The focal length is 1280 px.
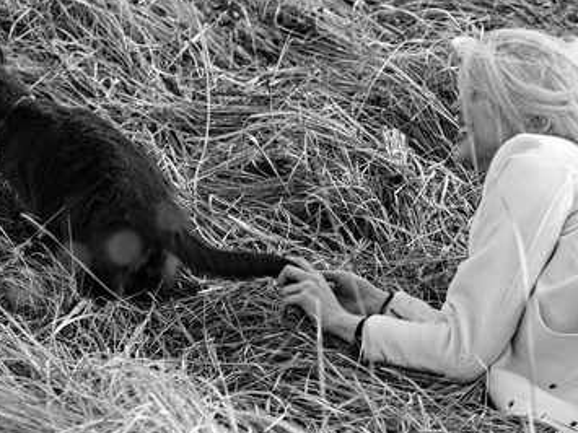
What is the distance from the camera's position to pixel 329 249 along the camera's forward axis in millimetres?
3571

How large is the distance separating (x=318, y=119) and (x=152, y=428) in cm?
181

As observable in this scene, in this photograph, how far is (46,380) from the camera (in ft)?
8.75

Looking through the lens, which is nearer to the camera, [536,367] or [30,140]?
[536,367]

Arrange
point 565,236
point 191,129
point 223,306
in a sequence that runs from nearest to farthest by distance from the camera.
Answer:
1. point 565,236
2. point 223,306
3. point 191,129

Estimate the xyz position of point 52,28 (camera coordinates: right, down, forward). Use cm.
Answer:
(-80, -64, 435)

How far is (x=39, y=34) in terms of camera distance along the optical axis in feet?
14.2

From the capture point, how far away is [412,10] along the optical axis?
15.4ft

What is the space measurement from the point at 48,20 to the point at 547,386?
2418mm

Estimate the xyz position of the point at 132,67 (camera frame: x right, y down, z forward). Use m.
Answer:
(-0.52, -0.49, 4.24)

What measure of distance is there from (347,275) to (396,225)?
0.55m

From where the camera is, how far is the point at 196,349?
3.13 m

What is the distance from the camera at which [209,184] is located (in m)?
3.81

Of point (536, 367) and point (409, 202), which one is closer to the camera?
point (536, 367)

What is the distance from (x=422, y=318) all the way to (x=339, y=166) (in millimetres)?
892

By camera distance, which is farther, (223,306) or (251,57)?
(251,57)

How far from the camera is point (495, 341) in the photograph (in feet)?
8.88

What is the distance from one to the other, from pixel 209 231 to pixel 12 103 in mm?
650

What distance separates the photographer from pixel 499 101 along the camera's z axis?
2.81 m

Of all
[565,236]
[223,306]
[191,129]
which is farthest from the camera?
[191,129]

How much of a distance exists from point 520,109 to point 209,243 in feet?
3.18

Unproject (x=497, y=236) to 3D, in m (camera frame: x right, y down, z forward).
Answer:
(0.43, 0.04, 2.62)

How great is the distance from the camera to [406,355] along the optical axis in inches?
112
